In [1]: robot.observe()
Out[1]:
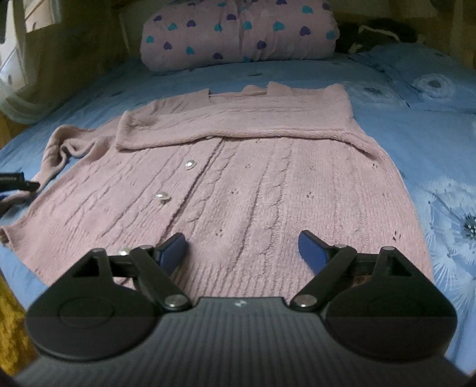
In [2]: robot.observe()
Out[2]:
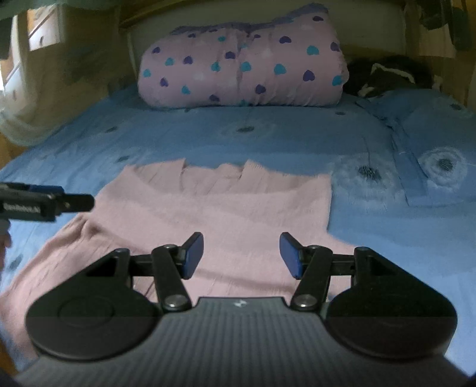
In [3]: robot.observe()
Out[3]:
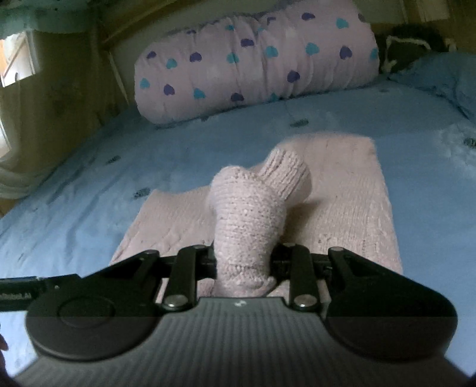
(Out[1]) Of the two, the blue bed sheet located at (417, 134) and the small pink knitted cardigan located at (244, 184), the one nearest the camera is the small pink knitted cardigan.
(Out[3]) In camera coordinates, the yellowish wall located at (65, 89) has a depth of 81.9cm.
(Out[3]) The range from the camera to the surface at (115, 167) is 58.4cm.
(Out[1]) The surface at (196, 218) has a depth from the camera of 17.6cm.
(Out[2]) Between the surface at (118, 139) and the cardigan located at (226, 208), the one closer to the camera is the cardigan located at (226, 208).
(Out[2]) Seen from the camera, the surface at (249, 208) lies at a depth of 31.5cm.
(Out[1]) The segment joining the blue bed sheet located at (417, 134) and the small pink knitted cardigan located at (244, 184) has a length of 27.2cm.
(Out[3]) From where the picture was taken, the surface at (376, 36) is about 75.0cm away.
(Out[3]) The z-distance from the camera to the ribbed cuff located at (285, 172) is 13.5cm.
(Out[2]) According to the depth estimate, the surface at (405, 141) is 42.6cm from the camera.
